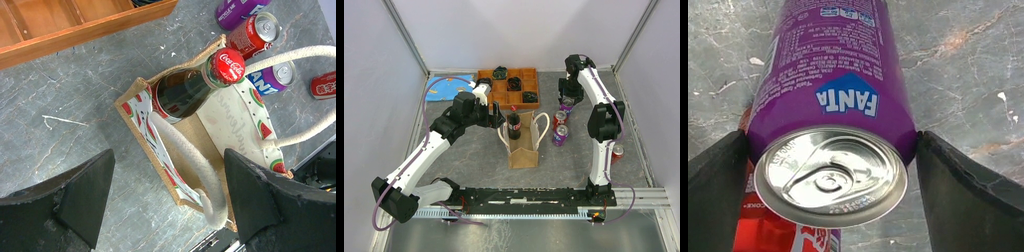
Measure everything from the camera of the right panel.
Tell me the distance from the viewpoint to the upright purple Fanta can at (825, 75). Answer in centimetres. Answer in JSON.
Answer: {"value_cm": 13.3}
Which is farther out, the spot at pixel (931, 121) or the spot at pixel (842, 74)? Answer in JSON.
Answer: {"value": "spot at pixel (931, 121)"}
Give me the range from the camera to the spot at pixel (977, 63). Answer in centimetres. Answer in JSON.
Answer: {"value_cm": 24.2}
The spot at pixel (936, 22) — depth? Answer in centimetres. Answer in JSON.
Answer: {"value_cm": 22.2}
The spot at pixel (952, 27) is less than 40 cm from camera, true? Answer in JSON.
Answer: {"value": true}
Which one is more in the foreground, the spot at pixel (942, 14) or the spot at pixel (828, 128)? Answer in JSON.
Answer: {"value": "spot at pixel (828, 128)"}
